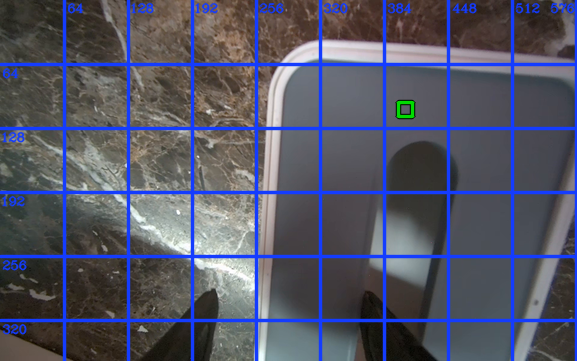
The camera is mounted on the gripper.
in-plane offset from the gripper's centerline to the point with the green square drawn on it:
right by 4.4 centimetres, up by 7.8 centimetres
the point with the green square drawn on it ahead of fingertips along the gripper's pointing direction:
1.8 centimetres
